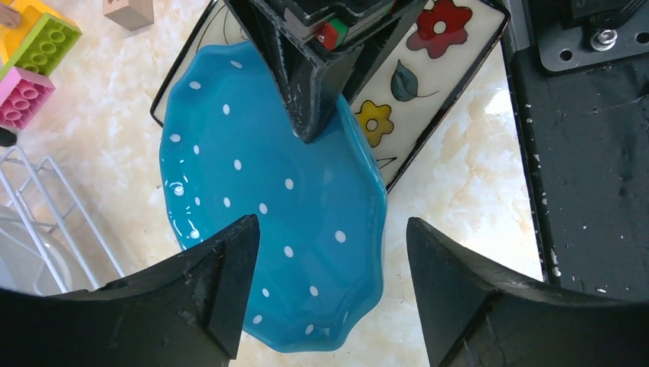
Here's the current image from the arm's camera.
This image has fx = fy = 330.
1. right or left: where does the dish rack at (37, 206) have to go to get to the blue white-dotted scalloped plate at (239, 167)?
Right.
2. In terms of distance from the camera, is the dish rack at (37, 206) closer or farther than the blue white-dotted scalloped plate at (239, 167)?
Farther.
